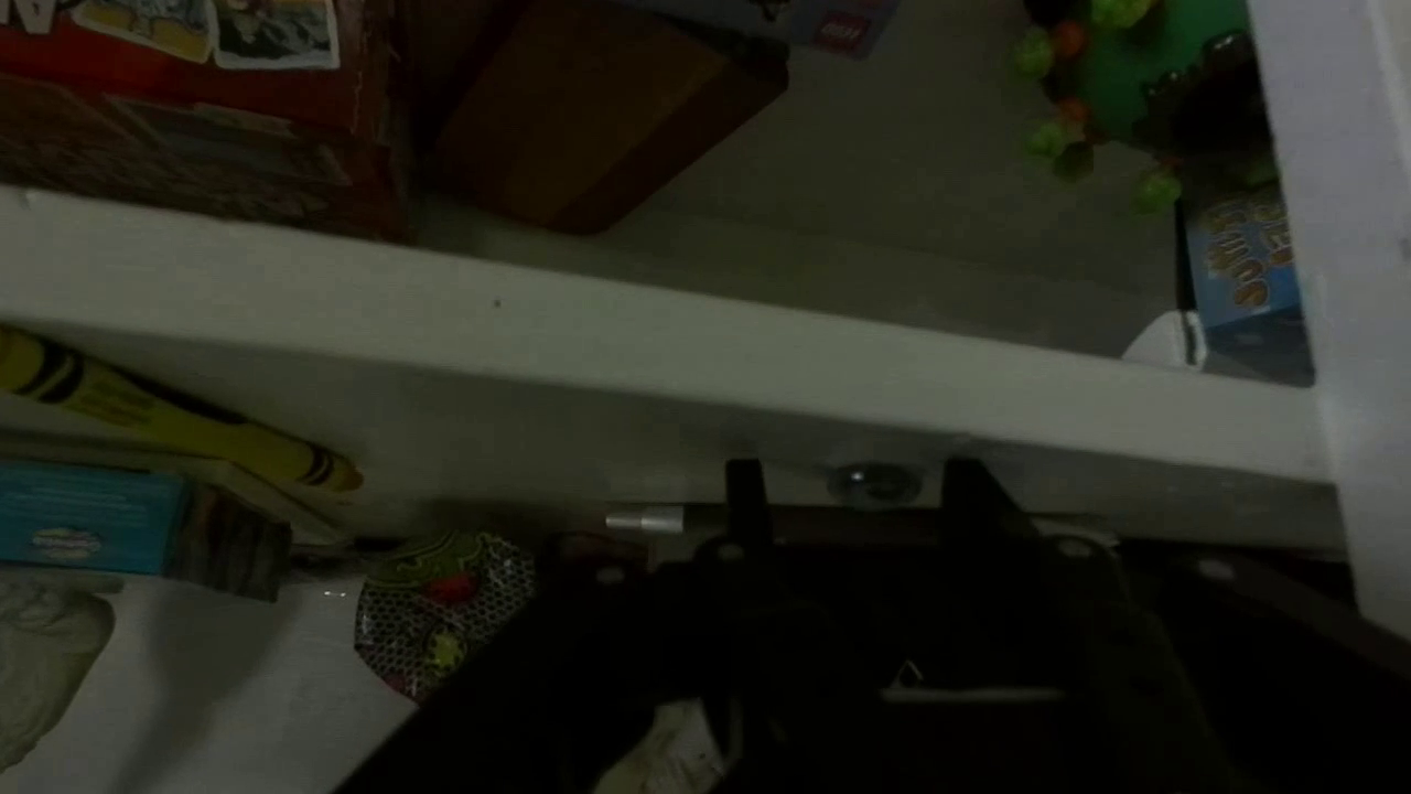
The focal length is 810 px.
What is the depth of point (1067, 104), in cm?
41.5
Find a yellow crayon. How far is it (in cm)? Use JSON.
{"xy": [51, 373], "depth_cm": 12.3}
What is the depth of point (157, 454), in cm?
19.6
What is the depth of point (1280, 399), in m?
0.171
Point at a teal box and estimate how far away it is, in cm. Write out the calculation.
Position in the image: (85, 516)
Endpoints: (86, 568), (94, 469)
Apparent span = √((94 − 86)² + (568 − 469)²) = 99 px
Real span ≈ 2.1 cm
Depth = focal length × real span / apparent span = 810 × 2.1 / 99 = 17.2 cm
